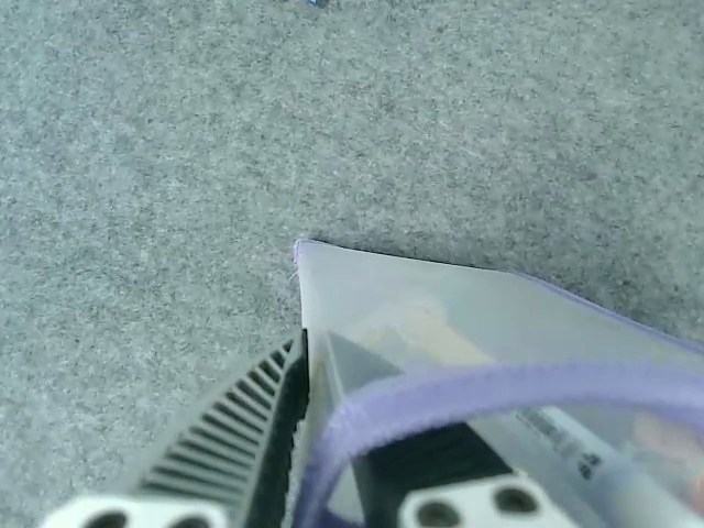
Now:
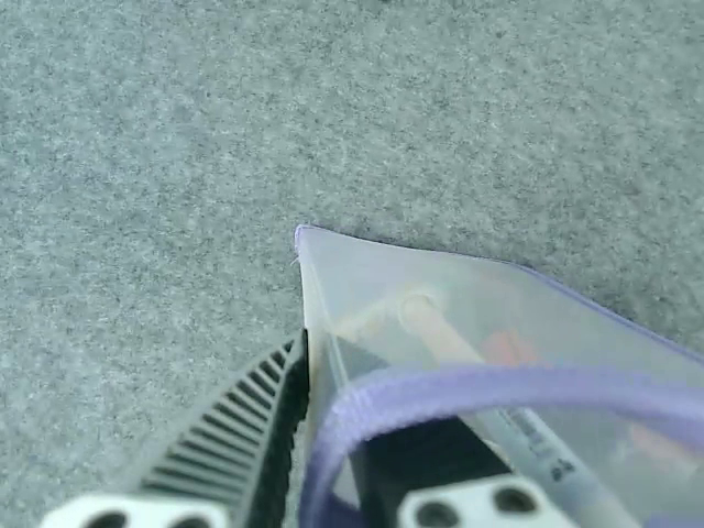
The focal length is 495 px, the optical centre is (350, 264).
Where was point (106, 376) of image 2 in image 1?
[72, 420]
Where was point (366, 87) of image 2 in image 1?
[310, 97]
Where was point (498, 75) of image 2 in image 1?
[443, 71]
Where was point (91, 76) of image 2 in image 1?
[28, 114]
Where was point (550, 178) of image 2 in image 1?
[503, 172]
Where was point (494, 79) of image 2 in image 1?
[439, 76]
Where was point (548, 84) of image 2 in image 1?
[494, 75]
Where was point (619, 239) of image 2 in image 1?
[578, 226]
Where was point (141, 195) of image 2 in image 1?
[90, 231]
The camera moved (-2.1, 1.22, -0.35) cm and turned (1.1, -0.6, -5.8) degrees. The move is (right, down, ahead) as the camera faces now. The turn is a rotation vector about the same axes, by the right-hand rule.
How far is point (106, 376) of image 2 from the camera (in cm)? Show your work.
Same point in image 1: (72, 420)
Lens distortion: small
With the camera's turn undone = (72, 420) rotated by (-1.1, 0.6, 5.8) degrees = (62, 401)
Parallax in x = 62 - 106 = -44 px
Pixels from centre = 62 - 350 = -288 px
Depth = (focal length * move right - pixels from centre * move ahead) / parallax = (495 * (-2.1) - (-288) * (-0.35)) / (-44) = (-1039.5 - 100.8) / (-44) = -1140.3 / (-44) = 25.9 cm
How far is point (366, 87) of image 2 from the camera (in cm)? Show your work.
Same point in image 1: (310, 97)
Lens distortion: small
With the camera's turn undone = (310, 97) rotated by (-1.1, 0.6, 5.8) degrees = (332, 105)
Parallax in x = 332 - 366 = -34 px
Pixels from centre = 332 - 350 = -18 px
Depth = (focal length * move right - pixels from centre * move ahead) / parallax = (495 * (-2.1) - (-18) * (-0.35)) / (-34) = (-1039.5 - 6.3) / (-34) = -1045.8 / (-34) = 30.8 cm
